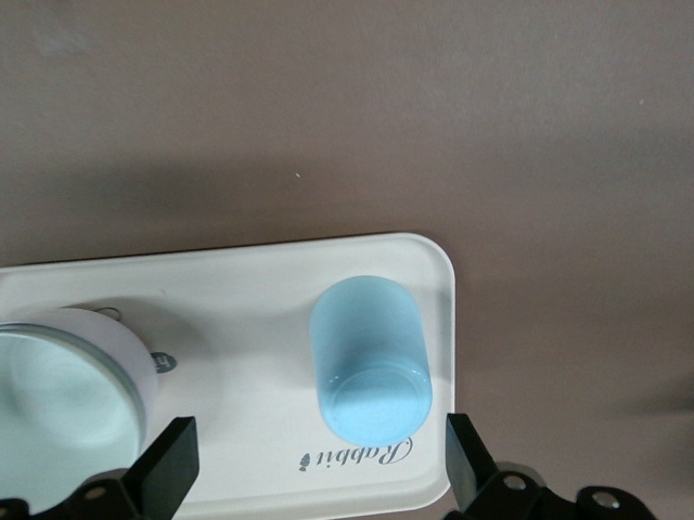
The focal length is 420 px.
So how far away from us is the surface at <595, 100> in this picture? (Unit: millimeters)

Close to 250 millimeters.

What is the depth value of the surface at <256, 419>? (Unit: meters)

Roughly 0.302 meters.

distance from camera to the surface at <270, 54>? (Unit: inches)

It's about 9.1 inches away.

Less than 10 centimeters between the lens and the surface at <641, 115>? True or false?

false

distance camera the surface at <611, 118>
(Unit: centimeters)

25.3 centimeters, roughly.

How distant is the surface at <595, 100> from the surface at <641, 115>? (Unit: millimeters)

Straight line: 32 millimeters.

